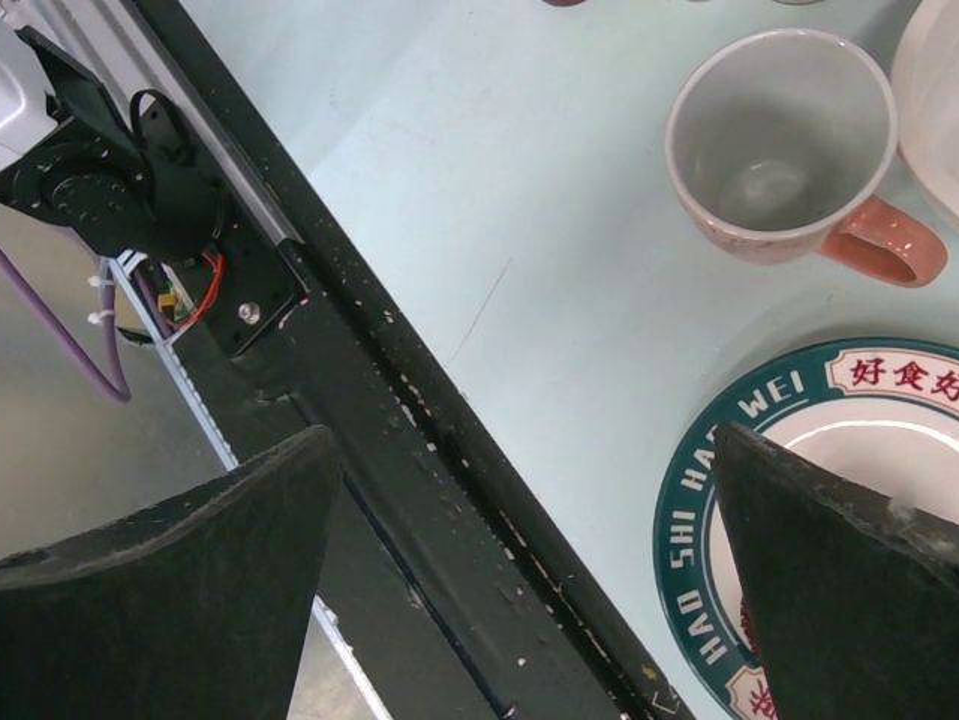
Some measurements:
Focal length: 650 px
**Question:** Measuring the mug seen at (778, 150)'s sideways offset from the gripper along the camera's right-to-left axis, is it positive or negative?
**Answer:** Negative

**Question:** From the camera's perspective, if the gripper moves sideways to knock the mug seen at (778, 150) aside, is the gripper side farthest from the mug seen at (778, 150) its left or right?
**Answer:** Left

